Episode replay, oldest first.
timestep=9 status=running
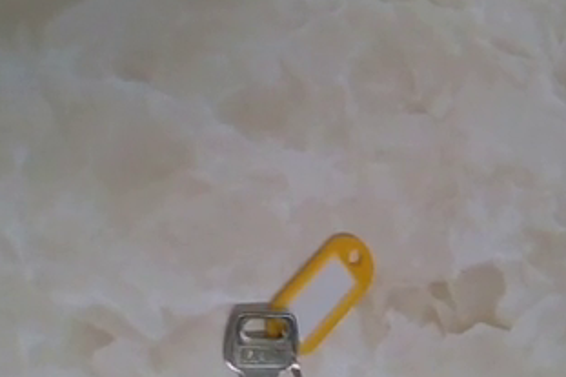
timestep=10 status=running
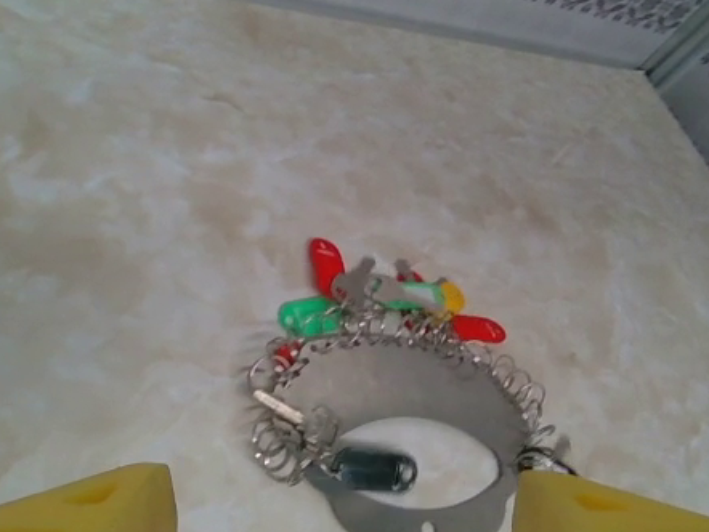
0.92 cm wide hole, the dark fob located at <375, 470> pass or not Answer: No
